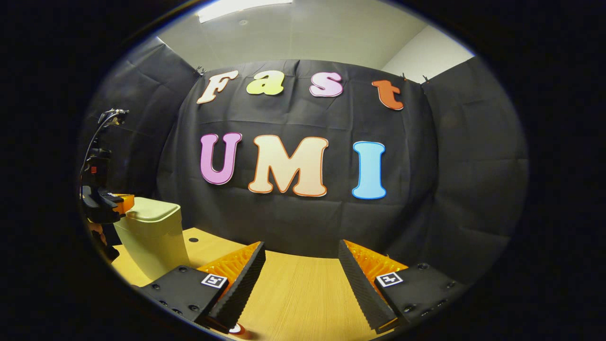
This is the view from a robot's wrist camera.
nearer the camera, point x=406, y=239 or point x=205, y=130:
point x=406, y=239
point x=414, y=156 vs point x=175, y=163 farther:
point x=175, y=163
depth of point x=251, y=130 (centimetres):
70.3
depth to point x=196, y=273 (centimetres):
6.5
